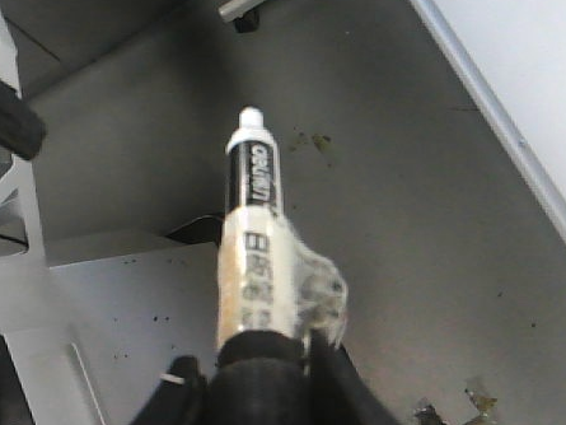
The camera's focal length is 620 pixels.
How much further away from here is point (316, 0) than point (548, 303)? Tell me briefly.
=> by 21.7 cm
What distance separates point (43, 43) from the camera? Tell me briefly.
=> About 115.0 cm.
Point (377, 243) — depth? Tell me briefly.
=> Estimated at 109.7 cm.
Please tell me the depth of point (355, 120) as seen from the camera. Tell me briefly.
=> Around 116.1 cm.
